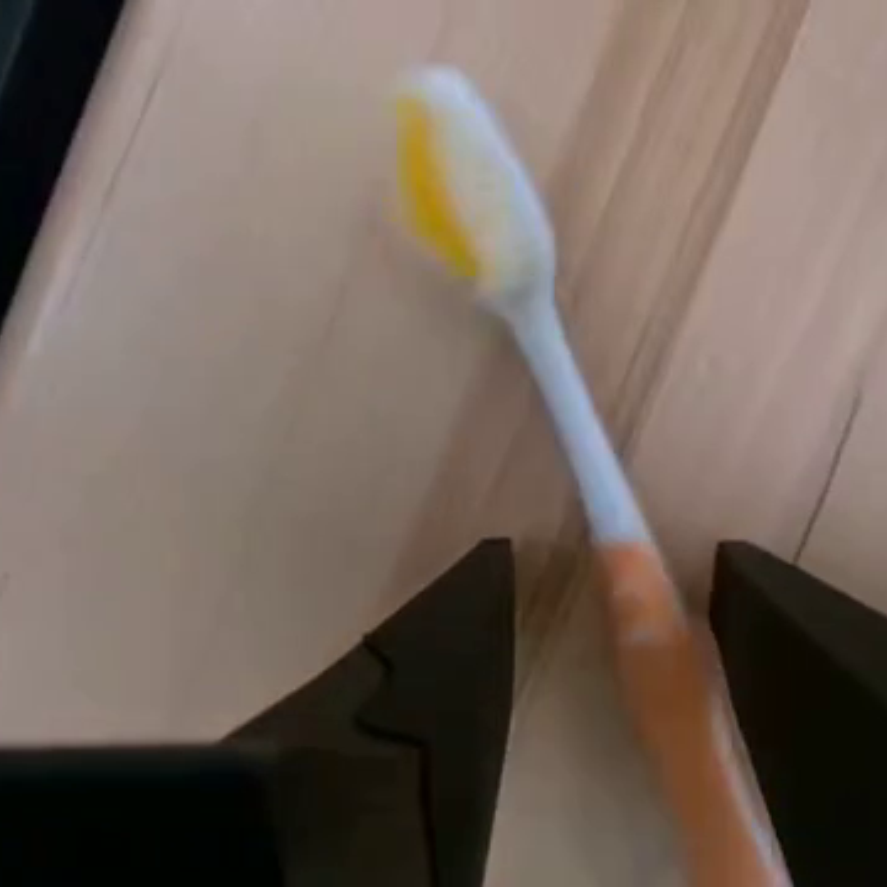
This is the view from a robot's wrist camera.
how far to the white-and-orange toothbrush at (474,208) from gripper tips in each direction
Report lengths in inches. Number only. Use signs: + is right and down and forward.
(-0.8, -1.9, 0.2)

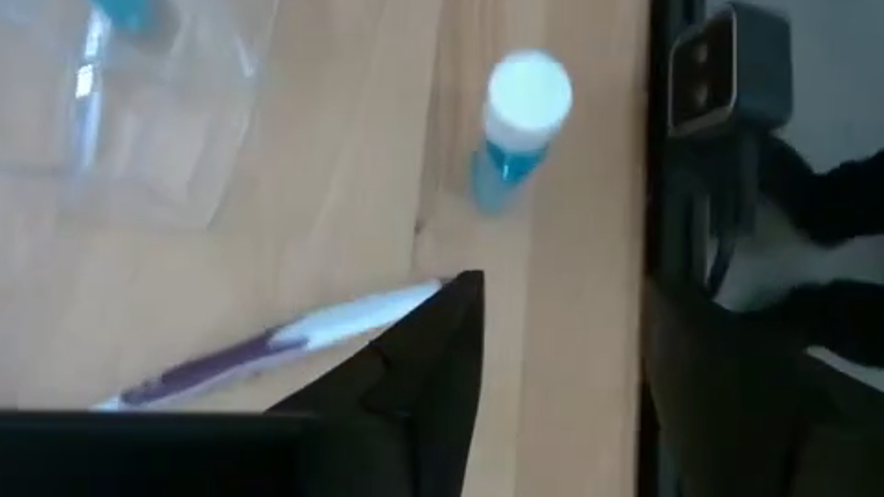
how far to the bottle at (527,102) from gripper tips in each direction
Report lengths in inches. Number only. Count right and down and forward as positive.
(-0.2, -0.9, 2.8)

